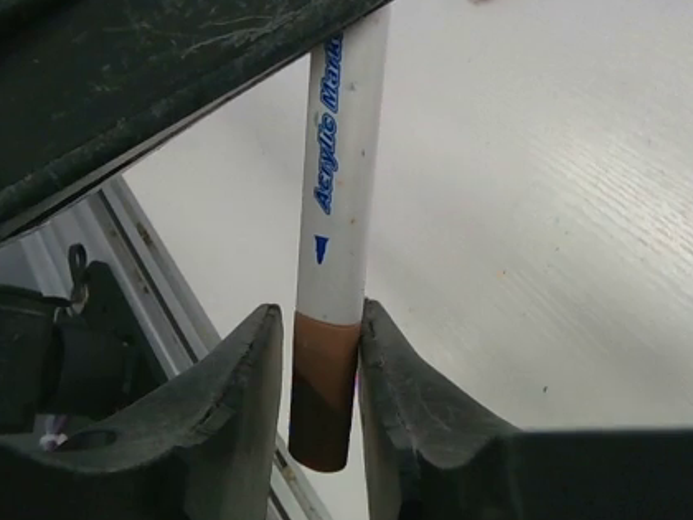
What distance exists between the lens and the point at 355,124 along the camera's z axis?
10.4cm

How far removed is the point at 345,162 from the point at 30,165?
0.05 meters

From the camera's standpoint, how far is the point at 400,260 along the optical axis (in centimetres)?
35.6

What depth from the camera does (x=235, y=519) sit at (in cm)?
9.7

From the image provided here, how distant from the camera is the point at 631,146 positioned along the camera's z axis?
0.962 feet

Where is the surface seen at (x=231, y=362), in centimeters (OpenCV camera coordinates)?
(-1.9, 1.6, 10.6)

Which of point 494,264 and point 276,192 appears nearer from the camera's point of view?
point 494,264

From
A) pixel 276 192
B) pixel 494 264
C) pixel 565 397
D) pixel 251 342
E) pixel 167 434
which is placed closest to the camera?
pixel 167 434

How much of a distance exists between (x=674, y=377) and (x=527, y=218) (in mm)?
96

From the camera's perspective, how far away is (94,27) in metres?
0.09

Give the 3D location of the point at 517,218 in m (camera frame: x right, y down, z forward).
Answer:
(0.084, -0.020, 0.319)

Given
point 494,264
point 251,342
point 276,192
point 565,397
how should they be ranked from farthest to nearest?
point 276,192
point 494,264
point 565,397
point 251,342

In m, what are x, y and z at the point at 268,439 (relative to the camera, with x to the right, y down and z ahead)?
(-0.016, 0.037, 0.135)

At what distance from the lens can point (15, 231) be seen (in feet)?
0.32

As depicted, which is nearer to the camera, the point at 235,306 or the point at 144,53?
the point at 144,53

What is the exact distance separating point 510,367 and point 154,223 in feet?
1.00

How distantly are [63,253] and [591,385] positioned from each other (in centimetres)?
44.9

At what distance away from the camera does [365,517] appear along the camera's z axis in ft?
1.10

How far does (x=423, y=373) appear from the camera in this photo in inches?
3.96

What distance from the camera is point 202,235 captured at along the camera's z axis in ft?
1.51

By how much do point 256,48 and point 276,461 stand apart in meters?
0.32

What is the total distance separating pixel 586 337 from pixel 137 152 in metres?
0.24
